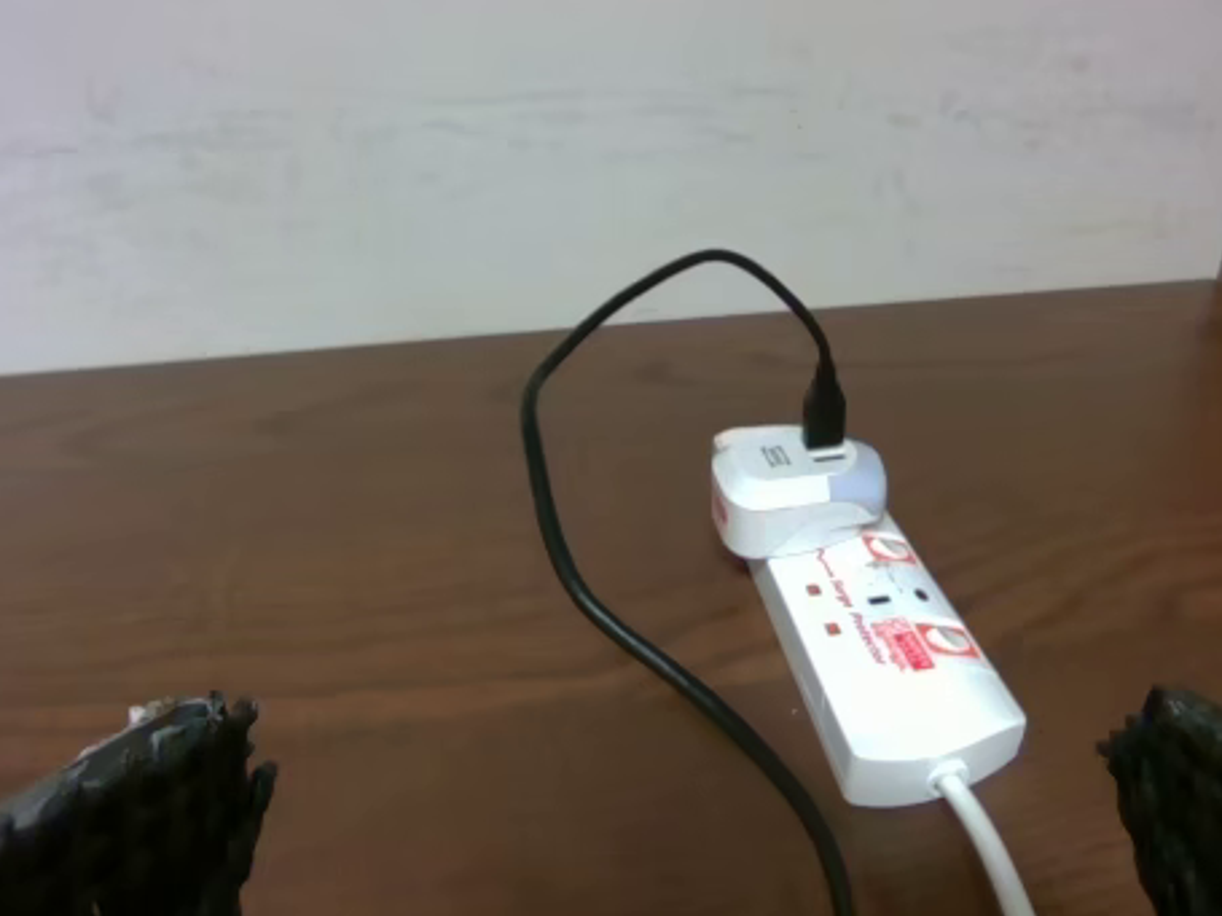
The real-world width of the white plug seen at (801, 492) is close to 69 millimeters.
